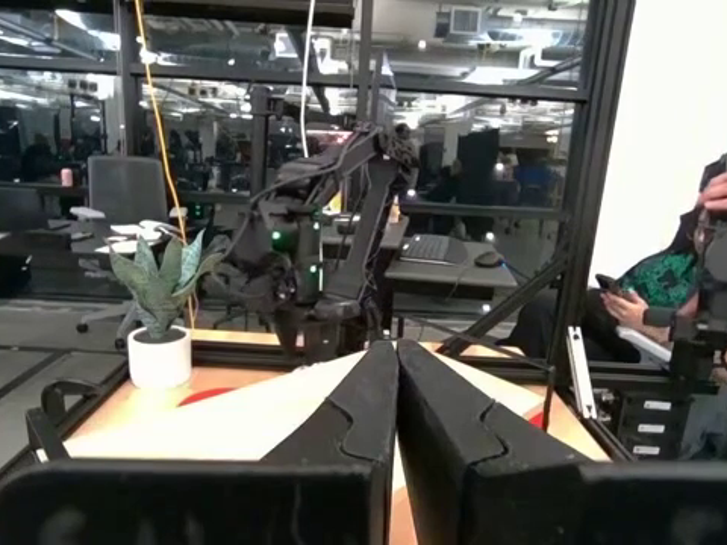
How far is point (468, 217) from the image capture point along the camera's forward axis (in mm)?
3595

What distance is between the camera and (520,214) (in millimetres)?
3619

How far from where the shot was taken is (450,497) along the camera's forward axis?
65mm

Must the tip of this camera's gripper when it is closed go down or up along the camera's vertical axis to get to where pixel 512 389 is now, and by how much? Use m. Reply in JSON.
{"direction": "down", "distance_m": 0.103}

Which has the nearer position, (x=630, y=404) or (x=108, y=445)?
(x=108, y=445)

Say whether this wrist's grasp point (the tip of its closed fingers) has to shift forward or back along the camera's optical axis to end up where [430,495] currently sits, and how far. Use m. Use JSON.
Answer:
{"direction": "back", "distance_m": 0.034}

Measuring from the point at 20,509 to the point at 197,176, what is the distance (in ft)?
12.49

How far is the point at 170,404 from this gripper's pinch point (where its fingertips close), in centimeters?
72.2

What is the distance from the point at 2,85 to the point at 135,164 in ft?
4.11

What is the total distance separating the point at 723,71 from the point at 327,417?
2832 millimetres

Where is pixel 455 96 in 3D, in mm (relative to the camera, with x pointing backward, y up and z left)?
(-3489, 1249, -647)

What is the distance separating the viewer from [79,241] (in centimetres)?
234.9

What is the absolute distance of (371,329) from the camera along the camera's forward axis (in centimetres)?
80.1

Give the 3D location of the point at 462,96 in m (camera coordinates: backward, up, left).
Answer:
(-3.481, 1.246, -0.699)

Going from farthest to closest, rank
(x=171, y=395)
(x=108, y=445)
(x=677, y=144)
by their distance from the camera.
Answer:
1. (x=677, y=144)
2. (x=171, y=395)
3. (x=108, y=445)

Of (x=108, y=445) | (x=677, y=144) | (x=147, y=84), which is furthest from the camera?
(x=147, y=84)

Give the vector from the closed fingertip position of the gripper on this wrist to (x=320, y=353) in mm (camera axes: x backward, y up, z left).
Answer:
(-605, -99, 71)

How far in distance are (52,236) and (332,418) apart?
2.72m

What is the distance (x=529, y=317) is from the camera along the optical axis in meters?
1.00

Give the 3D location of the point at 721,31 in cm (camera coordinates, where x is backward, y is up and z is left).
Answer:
(-219.2, 106.7, -158.2)

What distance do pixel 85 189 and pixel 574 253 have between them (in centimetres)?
356.3

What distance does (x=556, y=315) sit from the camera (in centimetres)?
87.3

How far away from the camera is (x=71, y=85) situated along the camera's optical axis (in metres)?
3.52

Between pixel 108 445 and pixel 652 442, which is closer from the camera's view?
pixel 108 445

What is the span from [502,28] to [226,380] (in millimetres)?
3612

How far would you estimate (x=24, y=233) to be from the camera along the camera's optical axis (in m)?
2.37

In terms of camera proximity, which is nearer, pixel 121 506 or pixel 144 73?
pixel 121 506
